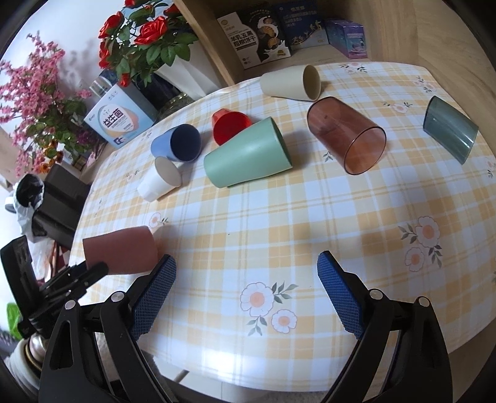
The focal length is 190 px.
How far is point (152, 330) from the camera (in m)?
0.214
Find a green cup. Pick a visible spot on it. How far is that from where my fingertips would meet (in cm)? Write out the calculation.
Where the fingertips would meet: pixel (246, 259), depth ~ 12.9 cm
Green cup: pixel (257, 153), depth ~ 21.1 cm
Ahead = object depth - fingertip depth = 21.1 - 12.9 = 8.2 cm
Right of the fingertips ~ 1.4 cm
Down from the fingertips ~ -9.6 cm
Distance = sqrt(ahead**2 + right**2 + down**2) = sqrt(8.2**2 + 1.4**2 + (-9.6)**2) = 12.7 cm
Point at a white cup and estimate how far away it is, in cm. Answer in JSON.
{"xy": [162, 177], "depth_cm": 28.2}
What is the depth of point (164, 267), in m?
0.097
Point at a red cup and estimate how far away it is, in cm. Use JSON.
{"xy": [228, 123], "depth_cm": 28.2}
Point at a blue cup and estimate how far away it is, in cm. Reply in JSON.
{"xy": [179, 144], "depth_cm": 32.0}
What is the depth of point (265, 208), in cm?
23.7
